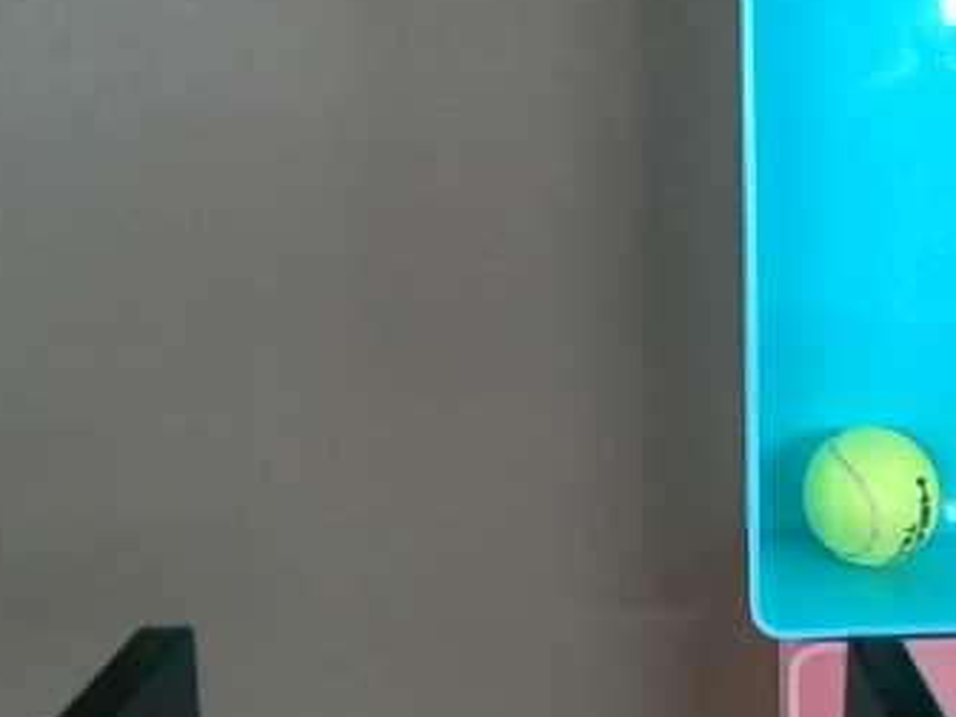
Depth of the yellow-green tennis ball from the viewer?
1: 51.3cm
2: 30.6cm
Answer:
1
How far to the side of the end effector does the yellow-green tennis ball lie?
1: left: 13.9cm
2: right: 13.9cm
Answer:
2
